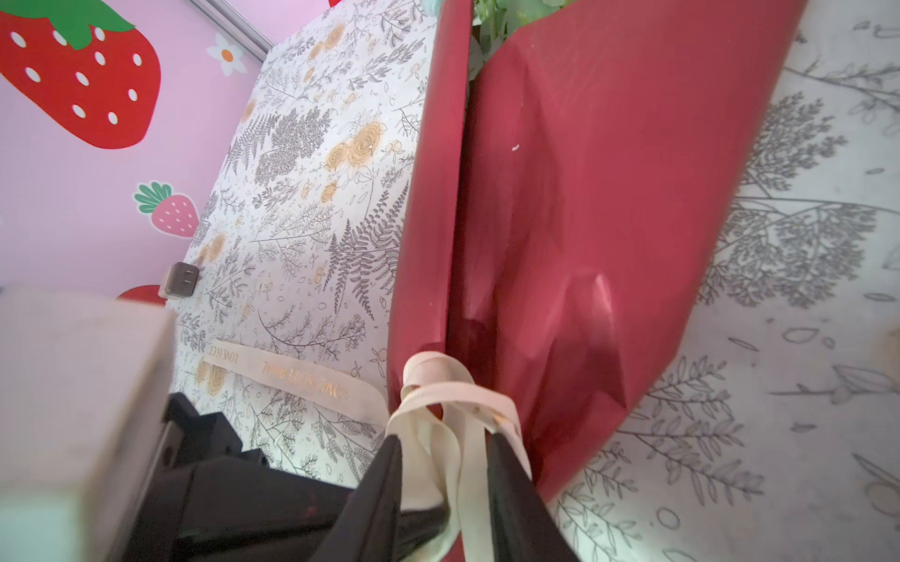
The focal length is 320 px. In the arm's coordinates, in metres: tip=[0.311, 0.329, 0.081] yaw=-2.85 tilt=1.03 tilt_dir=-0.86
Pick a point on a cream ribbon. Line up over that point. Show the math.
Cream ribbon: pixel (317, 383)
Going straight down, the gripper lands at: (473, 449)
Error right in the picture ≈ -0.154 m
Error up in the picture ≈ 0.035 m
Picture right, in the arm's axes = (cos(yaw), sin(yaw)) = (cos(-2.85), sin(-2.85)) = (-0.958, -0.287)
Picture up, in the arm's axes = (-sin(yaw), cos(yaw)) = (0.287, -0.958)
Move = error right × picture right + error up × picture up = -0.154 × (-0.958, -0.287) + 0.035 × (0.287, -0.958) = (0.158, 0.011) m
Target = tip + move = (0.311, 0.329) + (0.158, 0.011) = (0.469, 0.340) m
Distance to move = √(0.158² + 0.011²) = 0.158 m
Lined up before moving (within 0.02 m)? 0.158 ≥ 0.02, so no
